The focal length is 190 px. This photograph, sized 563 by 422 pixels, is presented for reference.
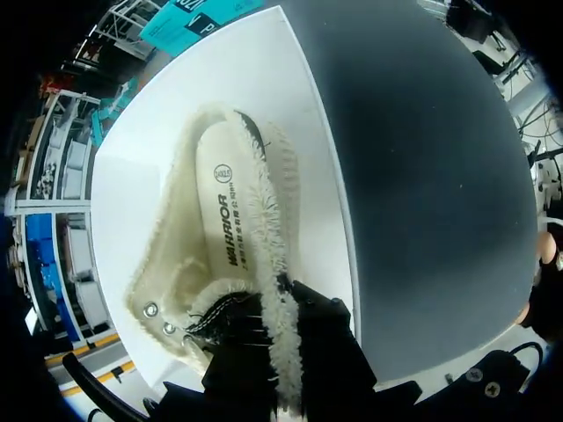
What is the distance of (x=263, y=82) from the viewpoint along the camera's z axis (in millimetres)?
211

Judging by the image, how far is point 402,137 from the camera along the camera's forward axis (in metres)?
0.163

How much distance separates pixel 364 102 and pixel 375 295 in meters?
0.220

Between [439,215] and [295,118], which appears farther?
[295,118]

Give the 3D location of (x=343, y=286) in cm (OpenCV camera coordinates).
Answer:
(6.1, 7.5, 18.5)

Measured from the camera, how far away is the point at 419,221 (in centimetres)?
16.0

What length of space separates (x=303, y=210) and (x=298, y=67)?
201 millimetres

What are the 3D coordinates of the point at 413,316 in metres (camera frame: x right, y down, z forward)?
(0.150, 0.118, 0.158)

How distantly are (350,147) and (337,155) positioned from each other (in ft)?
0.057

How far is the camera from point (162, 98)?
28.6 cm

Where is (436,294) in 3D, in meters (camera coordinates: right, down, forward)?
(0.175, 0.091, 0.150)

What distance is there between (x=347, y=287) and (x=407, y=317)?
0.091m

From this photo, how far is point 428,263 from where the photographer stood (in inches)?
6.12

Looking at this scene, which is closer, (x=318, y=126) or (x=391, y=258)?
(x=391, y=258)

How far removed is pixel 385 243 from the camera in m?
0.172

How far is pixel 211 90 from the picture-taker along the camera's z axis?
9.42 inches

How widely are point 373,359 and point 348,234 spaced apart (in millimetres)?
177

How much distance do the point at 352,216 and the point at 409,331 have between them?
167mm

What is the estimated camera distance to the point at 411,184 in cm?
16.2

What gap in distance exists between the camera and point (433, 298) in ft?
0.496
